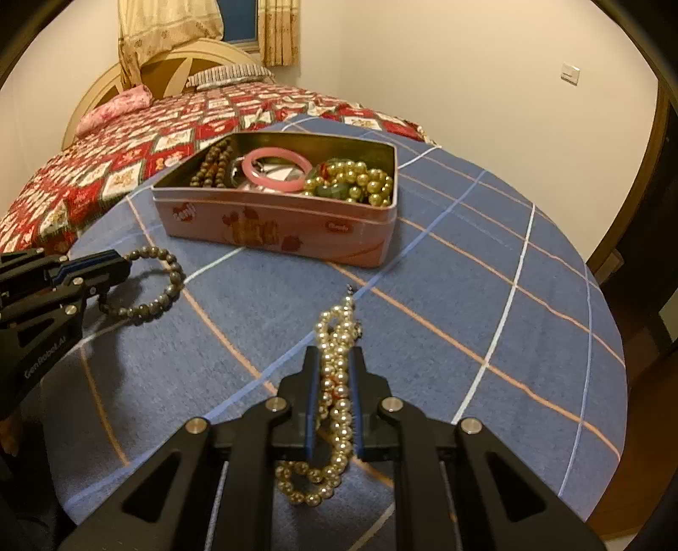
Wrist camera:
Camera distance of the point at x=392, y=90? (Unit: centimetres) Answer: About 140.3 cm from the camera.
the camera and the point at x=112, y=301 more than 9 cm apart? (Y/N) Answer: Y
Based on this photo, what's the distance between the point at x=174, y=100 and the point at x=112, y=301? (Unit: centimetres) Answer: That's roughly 173.7 cm.
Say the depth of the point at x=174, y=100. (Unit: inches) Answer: I'd say 42.7 in.
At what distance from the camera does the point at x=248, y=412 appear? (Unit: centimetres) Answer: That's 7.2 cm.
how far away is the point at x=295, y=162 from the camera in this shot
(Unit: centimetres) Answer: Roughly 27.1 cm.
